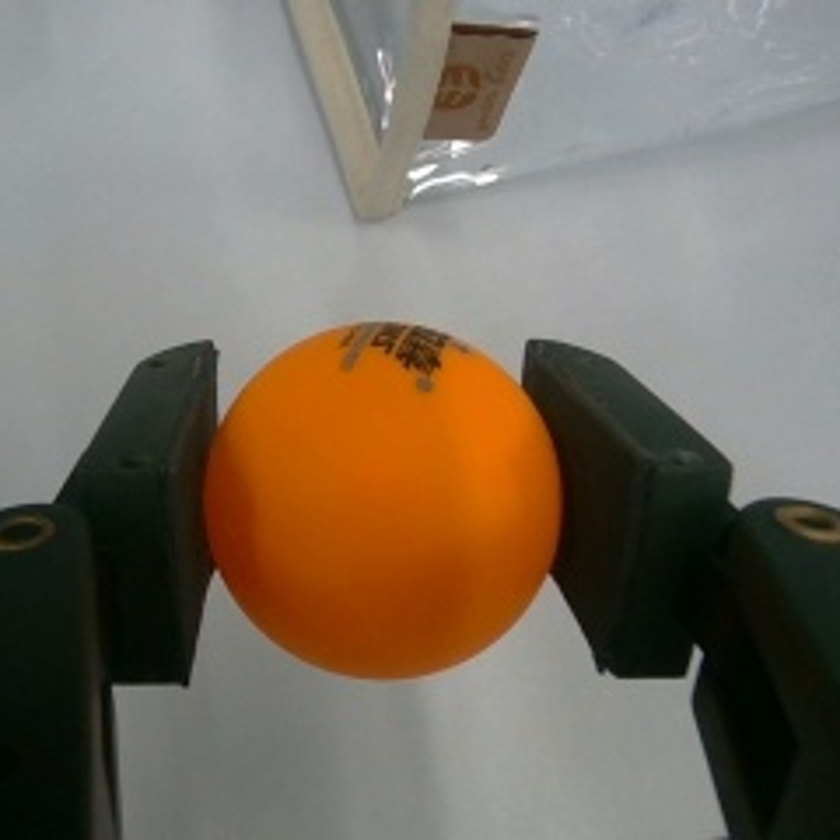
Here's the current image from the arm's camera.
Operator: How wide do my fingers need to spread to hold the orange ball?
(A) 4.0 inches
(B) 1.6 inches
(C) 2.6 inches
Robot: B
